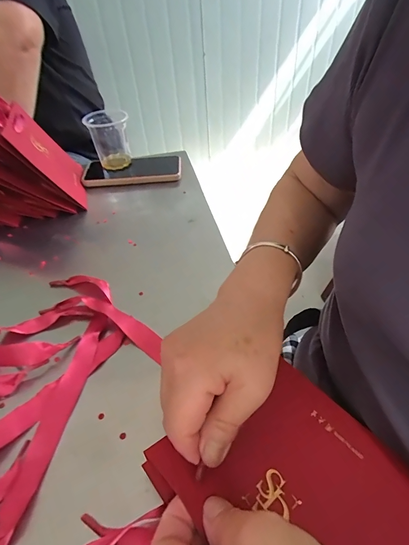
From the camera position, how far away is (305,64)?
1780 mm

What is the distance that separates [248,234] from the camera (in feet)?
7.23

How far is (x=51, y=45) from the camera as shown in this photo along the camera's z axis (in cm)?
73.8

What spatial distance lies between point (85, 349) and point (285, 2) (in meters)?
1.98

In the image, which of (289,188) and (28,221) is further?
(28,221)

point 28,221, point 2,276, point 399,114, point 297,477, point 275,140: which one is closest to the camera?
point 399,114

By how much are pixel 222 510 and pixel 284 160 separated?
84.59 inches

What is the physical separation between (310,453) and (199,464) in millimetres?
83

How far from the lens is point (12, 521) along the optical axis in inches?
8.29

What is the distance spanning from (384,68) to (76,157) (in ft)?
2.63

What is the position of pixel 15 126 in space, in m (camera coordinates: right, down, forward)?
(-0.246, -0.191, 0.418)

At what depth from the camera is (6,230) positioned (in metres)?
0.45

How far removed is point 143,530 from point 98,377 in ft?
0.41

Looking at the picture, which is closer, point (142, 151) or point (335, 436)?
point (335, 436)

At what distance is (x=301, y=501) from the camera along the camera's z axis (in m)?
0.20

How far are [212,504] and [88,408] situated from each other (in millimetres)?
130

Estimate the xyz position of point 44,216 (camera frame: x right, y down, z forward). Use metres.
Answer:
(-0.236, -0.082, 0.471)

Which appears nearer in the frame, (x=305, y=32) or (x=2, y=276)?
(x=2, y=276)

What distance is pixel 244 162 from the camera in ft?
6.68

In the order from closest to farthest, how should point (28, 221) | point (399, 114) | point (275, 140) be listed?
point (399, 114) < point (28, 221) < point (275, 140)

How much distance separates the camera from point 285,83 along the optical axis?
1824 mm

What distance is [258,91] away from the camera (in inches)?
70.93

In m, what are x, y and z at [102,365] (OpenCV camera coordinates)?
(-0.092, 0.085, 0.291)
